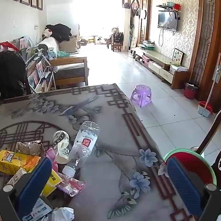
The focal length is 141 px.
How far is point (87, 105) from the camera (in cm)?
59.9
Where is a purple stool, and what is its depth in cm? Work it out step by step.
Pixel: (141, 94)
Edge pixels: (138, 105), (146, 85)
Apparent size = √((146 - 138)² + (105 - 85)²) = 22 px
Physical size ≈ 30.2 cm
Depth = focal length · physical size / apparent size = 141 · 30.2 / 22 = 193.6 cm
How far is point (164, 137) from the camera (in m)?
1.47
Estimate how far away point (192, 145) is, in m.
1.36
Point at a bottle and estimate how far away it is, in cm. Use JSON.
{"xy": [84, 145], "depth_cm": 36.1}
